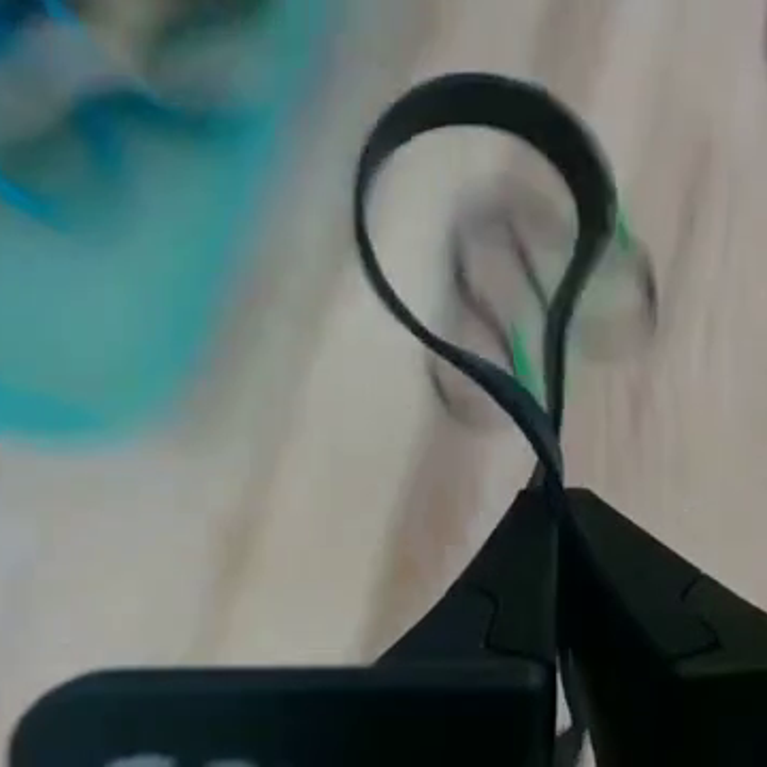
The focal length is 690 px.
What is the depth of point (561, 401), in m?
0.24
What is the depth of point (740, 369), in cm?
25.1
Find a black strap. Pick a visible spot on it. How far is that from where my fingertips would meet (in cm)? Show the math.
Where the fingertips would meet: at (549, 512), depth ≈ 11.0 cm
Black strap: at (495, 103), depth ≈ 23.9 cm
Ahead = object depth - fingertip depth = 23.9 - 11.0 = 12.9 cm
Right of the fingertips ≈ -0.7 cm
Down from the fingertips ≈ -11.9 cm
Straight-line distance = √(ahead² + right² + down²) = √(12.9² + (-0.7)² + (-11.9)²) = 17.6 cm
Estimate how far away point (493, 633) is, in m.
0.06
